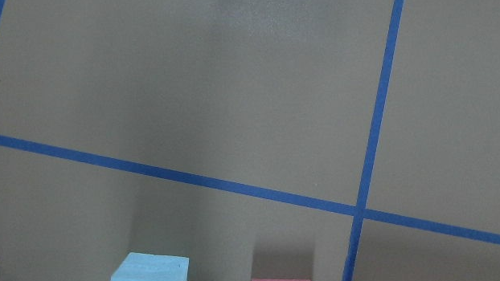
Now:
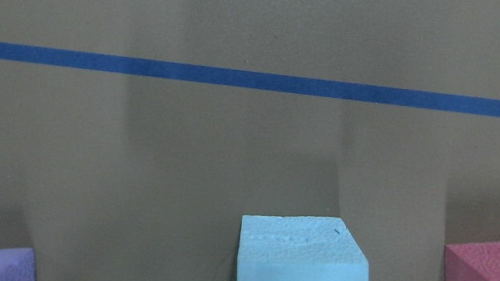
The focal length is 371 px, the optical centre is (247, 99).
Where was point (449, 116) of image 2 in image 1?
[259, 200]
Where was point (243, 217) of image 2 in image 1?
[130, 253]
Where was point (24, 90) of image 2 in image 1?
[3, 164]
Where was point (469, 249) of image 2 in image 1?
out of view
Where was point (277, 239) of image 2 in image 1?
[141, 267]
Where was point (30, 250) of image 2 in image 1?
out of view
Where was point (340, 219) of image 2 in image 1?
[188, 258]
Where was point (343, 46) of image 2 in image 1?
[200, 154]
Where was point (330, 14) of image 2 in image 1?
[194, 134]
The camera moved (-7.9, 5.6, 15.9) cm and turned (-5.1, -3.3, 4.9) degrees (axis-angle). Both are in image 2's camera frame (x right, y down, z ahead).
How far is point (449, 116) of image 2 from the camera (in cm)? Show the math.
Same point in image 1: (259, 200)
Lens distortion: small
Corrected for the turn = (259, 200) rotated by (5.1, 3.3, -4.9) degrees = (287, 163)
Disparity in x = 287 - 449 = -162 px
Pixels from centre = 287 - 247 = 40 px
Depth = (focal length * move right - pixels from centre * move ahead) / disparity = (371 * (-7.9) - 40 * 15.9) / (-162) = (-2930.9 - 636) / (-162) = -3566.9 / (-162) = 22.0 cm
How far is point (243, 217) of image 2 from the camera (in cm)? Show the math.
Same point in image 1: (130, 253)
Lens distortion: small
Corrected for the turn = (130, 253) rotated by (5.1, 3.3, -4.9) degrees = (168, 222)
Disparity in x = 168 - 243 = -75 px
Pixels from centre = 168 - 247 = -79 px
Depth = (focal length * move right - pixels from centre * move ahead) / disparity = (371 * (-7.9) - (-79) * 15.9) / (-75) = (-2930.9 - (-1256.1)) / (-75) = -1674.8 / (-75) = 22.3 cm
